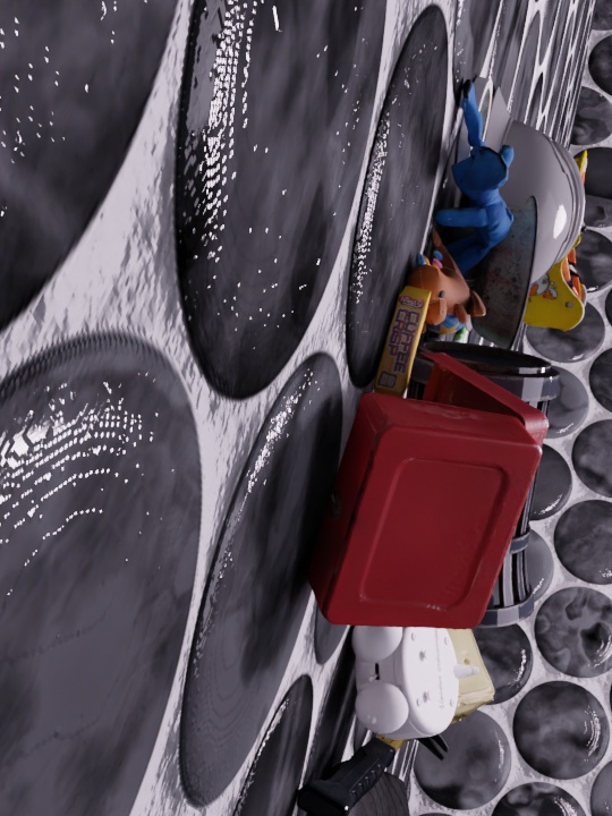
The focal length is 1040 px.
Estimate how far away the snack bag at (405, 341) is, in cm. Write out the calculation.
Endpoints: (418, 288), (387, 394)
Physical span ≈ 8.7 cm
Span in pixels = √((418 − 387)² + (394 − 288)²) = 110 px
Distance from the camera = focal length × physical span ÷ span in pixels = 1040 × 8.7 ÷ 110 = 82.3 cm
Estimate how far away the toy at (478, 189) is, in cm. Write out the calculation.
Endpoints: (472, 82), (462, 273)
Physical span ≈ 16.9 cm
Span in pixels = √((472 − 462)² + (273 − 82)²) = 191 px
Distance from the camera = focal length × physical span ÷ span in pixels = 1040 × 16.9 ÷ 191 = 92.0 cm
